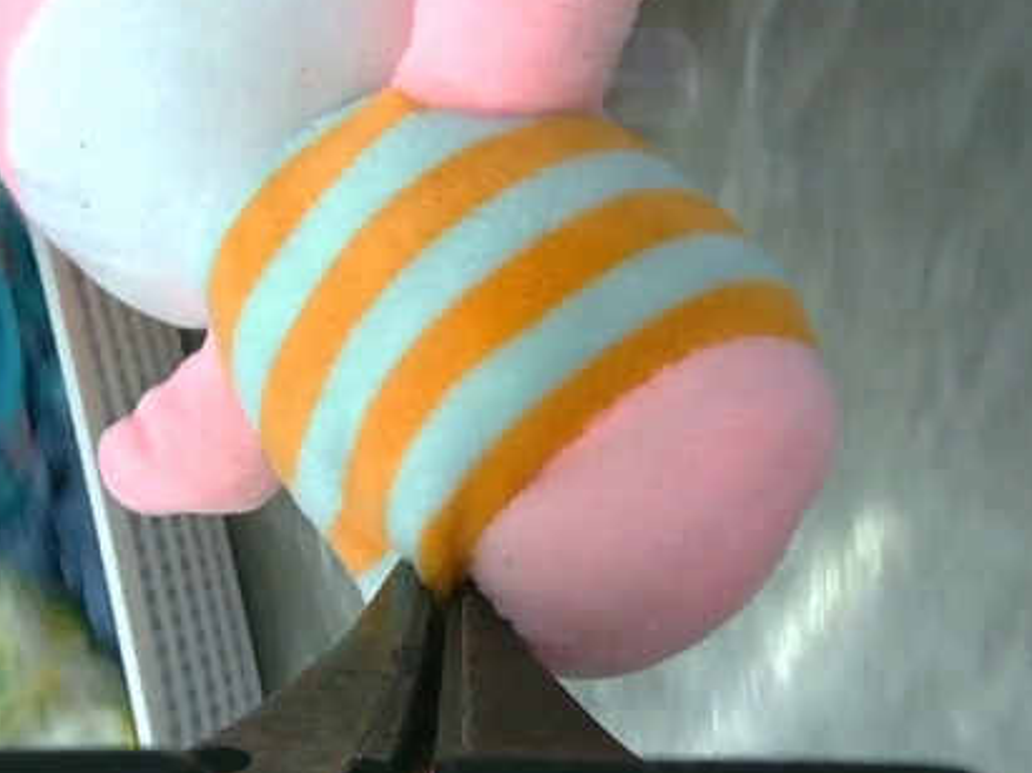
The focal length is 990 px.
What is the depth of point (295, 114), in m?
0.139
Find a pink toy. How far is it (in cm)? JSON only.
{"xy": [269, 91], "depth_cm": 13.8}
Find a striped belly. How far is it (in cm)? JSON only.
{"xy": [443, 287], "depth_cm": 12.5}
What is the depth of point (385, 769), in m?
0.075
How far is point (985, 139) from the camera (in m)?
0.290
